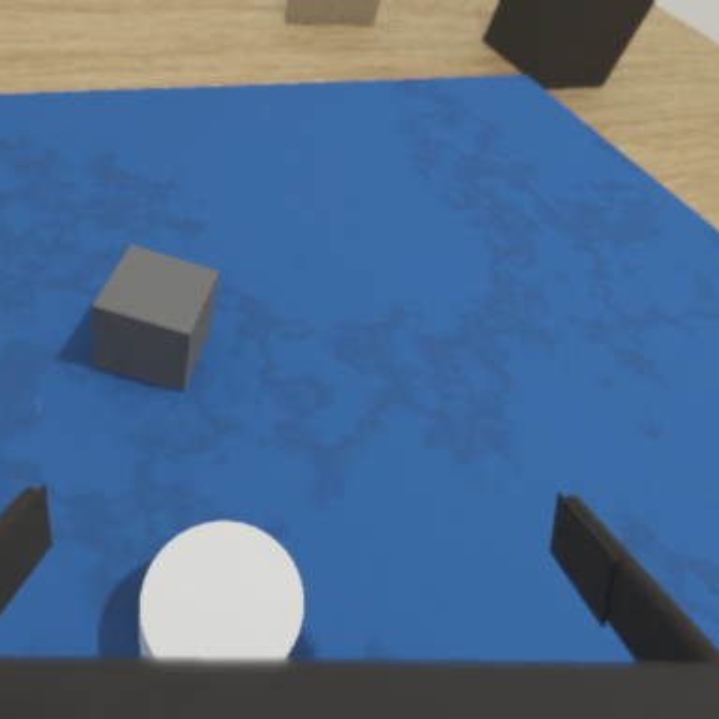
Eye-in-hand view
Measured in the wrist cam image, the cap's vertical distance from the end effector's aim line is 3.8 centimeters down.
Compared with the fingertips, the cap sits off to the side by 2.2 centimeters to the left.
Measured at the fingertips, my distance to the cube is 10.6 centimeters.
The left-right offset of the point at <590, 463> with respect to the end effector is 12.0 centimeters to the right.
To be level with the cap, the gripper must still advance 2.7 centimeters.
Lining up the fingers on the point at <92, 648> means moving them 5.9 centimeters to the left and 5.8 centimeters down.
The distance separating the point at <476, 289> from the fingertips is 21.6 centimeters.
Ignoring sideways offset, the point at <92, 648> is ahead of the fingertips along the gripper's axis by 3.2 centimeters.
